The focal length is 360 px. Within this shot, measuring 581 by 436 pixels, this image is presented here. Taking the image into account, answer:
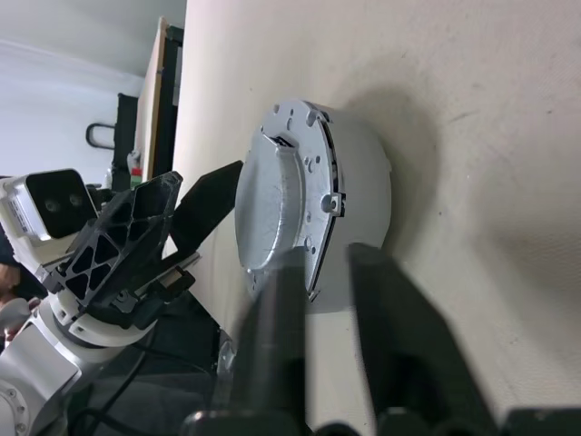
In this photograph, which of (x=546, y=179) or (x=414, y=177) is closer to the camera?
(x=546, y=179)

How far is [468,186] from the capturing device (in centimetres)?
11.4

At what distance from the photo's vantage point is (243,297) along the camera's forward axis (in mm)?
263

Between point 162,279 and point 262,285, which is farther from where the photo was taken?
point 162,279

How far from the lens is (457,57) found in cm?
12.1

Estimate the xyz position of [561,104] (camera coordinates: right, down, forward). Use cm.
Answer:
(7.1, -2.9, 9.2)

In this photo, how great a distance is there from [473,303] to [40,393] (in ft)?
0.847

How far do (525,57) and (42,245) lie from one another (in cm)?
24.4

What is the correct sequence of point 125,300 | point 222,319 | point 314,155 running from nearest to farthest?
point 314,155 < point 125,300 < point 222,319

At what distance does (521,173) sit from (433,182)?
31mm

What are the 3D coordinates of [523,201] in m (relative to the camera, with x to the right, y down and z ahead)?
(0.065, -0.004, 0.097)

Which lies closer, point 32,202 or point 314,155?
point 314,155

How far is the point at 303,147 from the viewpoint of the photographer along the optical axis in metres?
0.126

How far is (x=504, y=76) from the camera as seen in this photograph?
0.348ft

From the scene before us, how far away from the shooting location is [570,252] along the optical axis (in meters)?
0.086

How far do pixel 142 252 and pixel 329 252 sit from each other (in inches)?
3.75

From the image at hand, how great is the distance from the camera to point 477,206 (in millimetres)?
110

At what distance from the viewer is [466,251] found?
4.42 inches

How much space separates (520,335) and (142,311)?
187 mm

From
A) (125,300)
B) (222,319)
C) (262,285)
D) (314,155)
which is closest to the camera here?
(262,285)

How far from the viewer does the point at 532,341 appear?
0.092 metres

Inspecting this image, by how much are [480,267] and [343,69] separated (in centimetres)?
12.2

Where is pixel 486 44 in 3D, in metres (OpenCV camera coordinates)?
(0.064, -0.055, 0.113)
